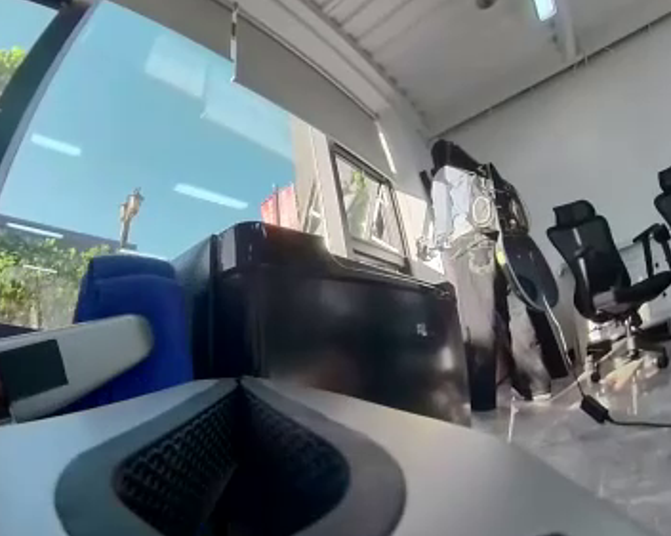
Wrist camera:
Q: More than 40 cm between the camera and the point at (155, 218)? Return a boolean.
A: True
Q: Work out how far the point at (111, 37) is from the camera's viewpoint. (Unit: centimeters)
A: ~79.4 cm.
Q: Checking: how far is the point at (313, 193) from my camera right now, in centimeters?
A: ~180.7 cm.
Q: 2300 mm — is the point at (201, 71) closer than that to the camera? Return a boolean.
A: True
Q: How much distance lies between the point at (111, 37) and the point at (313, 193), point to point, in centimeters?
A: ~143.0 cm.
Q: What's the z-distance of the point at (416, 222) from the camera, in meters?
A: ~2.583 m.
